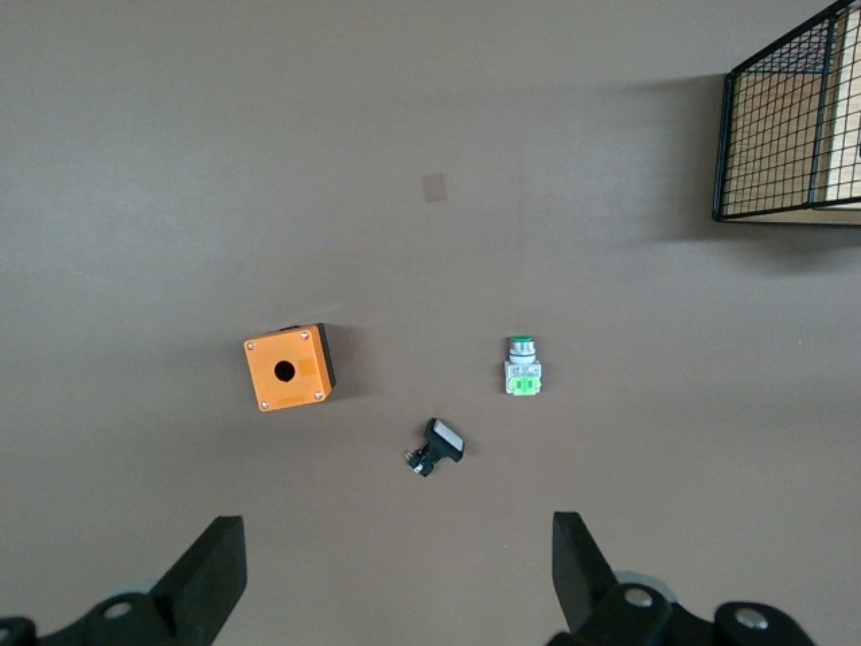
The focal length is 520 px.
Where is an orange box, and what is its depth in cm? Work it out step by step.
Position in the image: (288, 360)
Endpoints: (282, 330), (298, 404)
Apparent size = √((298 - 282)² + (404 - 330)²) = 76 px
Physical size ≈ 7.9 cm
Distance = focal length × physical size / apparent size = 520 × 7.9 / 76 = 54.1 cm
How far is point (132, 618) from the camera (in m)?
0.100
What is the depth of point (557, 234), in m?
0.582
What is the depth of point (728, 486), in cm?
62.1
